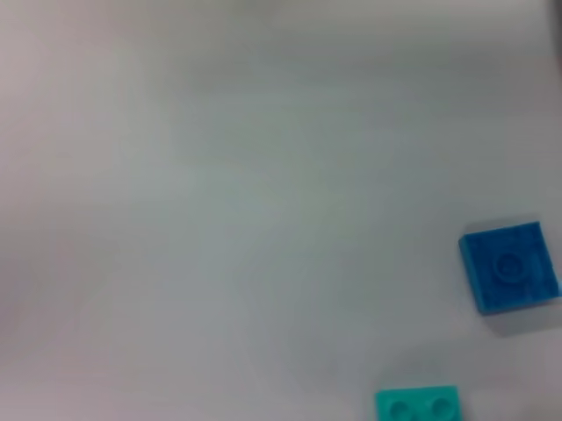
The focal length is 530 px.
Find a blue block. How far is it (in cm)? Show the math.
Location: (509, 267)
Edges: (499, 228), (519, 309)
Apparent size = √((519 - 499)² + (309 - 228)²) = 83 px
True size ≈ 3.5 cm
Depth = focal length × true size / apparent size = 530 × 3.5 / 83 = 22.3 cm
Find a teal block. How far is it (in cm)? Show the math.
Location: (419, 406)
Edges: (375, 403), (460, 403)
Apparent size = 460 - 375 = 85 px
True size ≈ 3.2 cm
Depth = focal length × true size / apparent size = 530 × 3.2 / 85 = 20.0 cm
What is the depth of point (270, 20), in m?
0.278
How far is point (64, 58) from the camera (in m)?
0.276
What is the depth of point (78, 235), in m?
0.244
